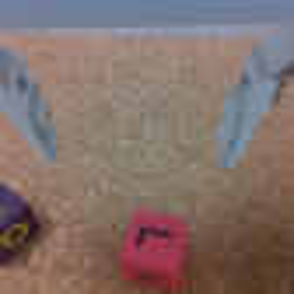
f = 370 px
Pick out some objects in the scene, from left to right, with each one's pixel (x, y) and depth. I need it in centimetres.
purple letter cube: [15, 218]; 23.2 cm
red letter cube: [152, 253]; 21.2 cm

